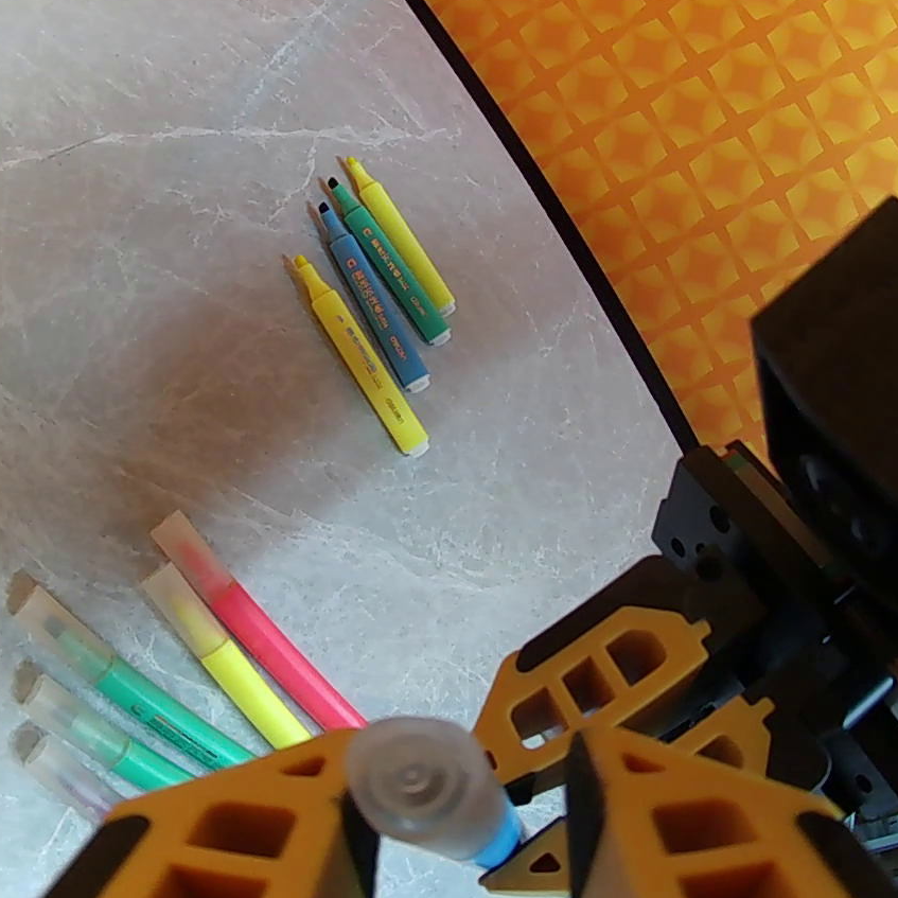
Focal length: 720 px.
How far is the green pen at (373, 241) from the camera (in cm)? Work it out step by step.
True size ~ 12.3 cm
Opposite edges: (330, 178), (443, 342)
Apparent size = sqrt((443 - 330)**2 + (342 - 178)**2) = 199 px
Distance = focal length * true size / apparent size = 720 * 12.3 / 199 = 44.5 cm
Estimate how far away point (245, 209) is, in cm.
36.1
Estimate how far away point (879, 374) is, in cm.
7.2
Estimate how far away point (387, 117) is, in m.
0.523
